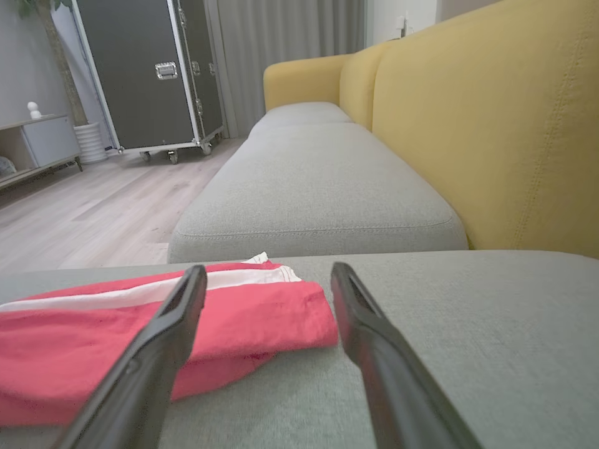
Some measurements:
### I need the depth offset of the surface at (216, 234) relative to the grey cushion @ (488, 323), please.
0.29 meters, approximately.

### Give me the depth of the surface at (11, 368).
The surface at (11, 368) sits about 0.17 meters away.

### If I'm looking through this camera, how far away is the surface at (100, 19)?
Around 2.07 meters.

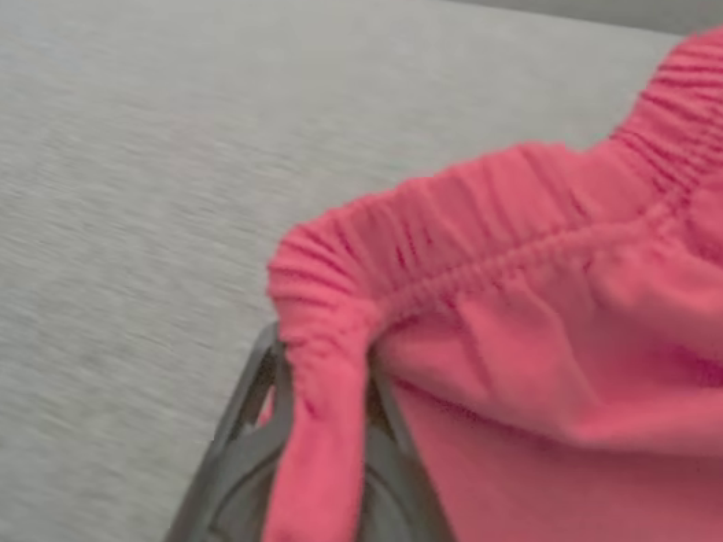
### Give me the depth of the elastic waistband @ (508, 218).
The elastic waistband @ (508, 218) sits about 0.12 meters away.

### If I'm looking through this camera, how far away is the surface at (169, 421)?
Around 0.14 meters.

